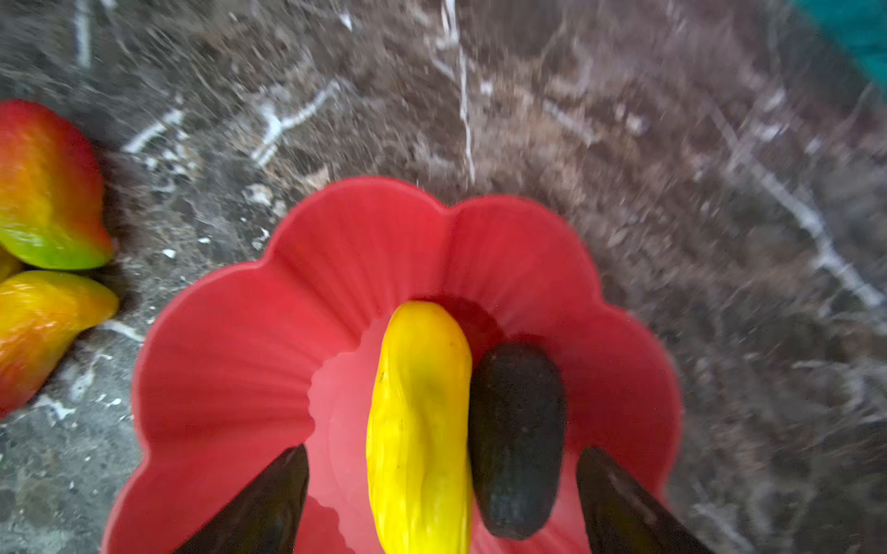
the red flower-shaped fruit bowl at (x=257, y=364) left/right of gripper	left
tool tip to the dark brown-black oval fruit	6.5 cm
end effector to the red flower-shaped fruit bowl axial	6.4 cm
